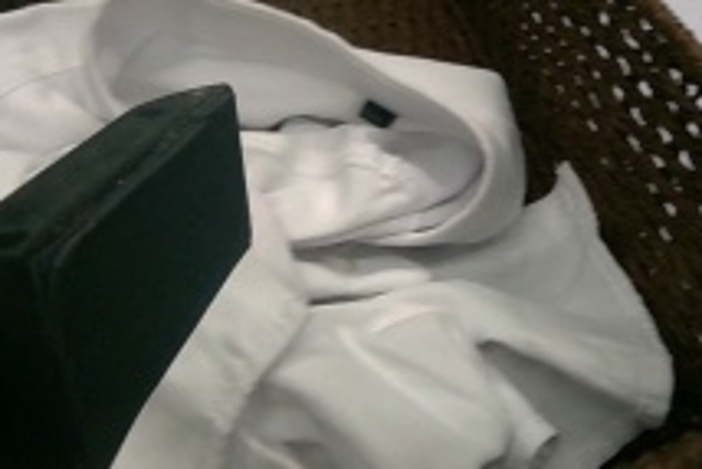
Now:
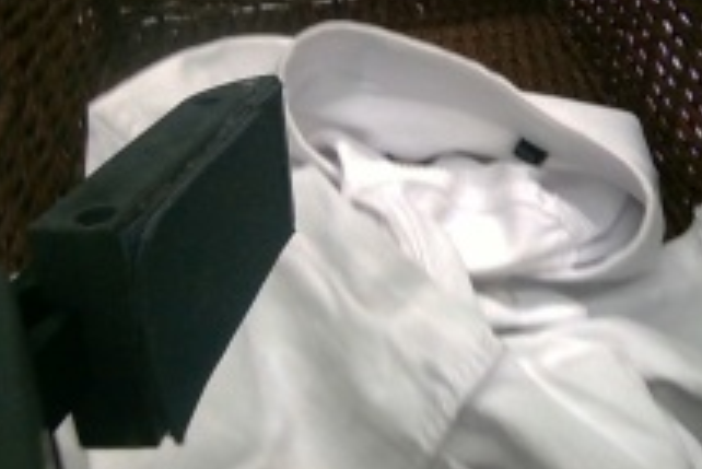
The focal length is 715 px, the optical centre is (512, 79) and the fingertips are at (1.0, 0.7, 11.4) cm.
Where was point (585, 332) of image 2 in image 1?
[417, 297]
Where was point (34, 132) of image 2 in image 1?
out of view
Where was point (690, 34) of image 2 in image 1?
out of view
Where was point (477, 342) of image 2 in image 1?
[279, 312]
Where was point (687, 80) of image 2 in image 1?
[545, 34]
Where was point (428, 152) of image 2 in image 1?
[274, 118]
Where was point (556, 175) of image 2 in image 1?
[408, 137]
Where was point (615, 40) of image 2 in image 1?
out of view
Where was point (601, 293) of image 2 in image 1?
[454, 257]
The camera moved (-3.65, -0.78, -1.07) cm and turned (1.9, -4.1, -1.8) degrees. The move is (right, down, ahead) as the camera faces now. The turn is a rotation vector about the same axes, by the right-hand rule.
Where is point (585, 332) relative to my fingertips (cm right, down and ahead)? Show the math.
Match in image 1: (417, 297)
Lens distortion: small
Without the rotation = (417, 297) rotated by (-1.9, 4.1, 1.8) degrees = (461, 319)
Parallax in x = 461 − 585 = -124 px
Pixels from centre = 461 − 512 = -51 px
Depth = (focal length × move right − pixels from centre × move ahead) / parallax = (715 × (-3.65) − (-51) × (-1.07)) / (-124) = (-2609.75 − 54.57) / (-124) = -2664.32 / (-124) = 21.5 cm
Right of the camera = (x − centre x) × depth / focal length = (585 − 512) × 21.5 / 715 = 2.2 cm
Down from the camera = (y − centre y) × depth / focal length = (332 − 79) × 21.5 / 715 = 7.6 cm
From the fingertips = (right, down, depth) − fingertips = (2.2, 7.6, 21.5) − (1.0, 0.7, 11.4) = (1.2, 6.9, 10.1) cm
Between the fingers? no
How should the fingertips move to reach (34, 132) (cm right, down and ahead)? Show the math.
Match in image 1: out of view, so can't triangulate
Depth ≈ 28.4 cm
Right of the camera ≈ -19.2 cm
Down from the camera ≈ 2.1 cm
From the fingertips = (right, down, depth) − fingertips = (-19.2, 2.1, 28.4) − (1.0, 0.7, 11.4) = (-20.2, 1.4, 17.0) cm
Between the fingers? no
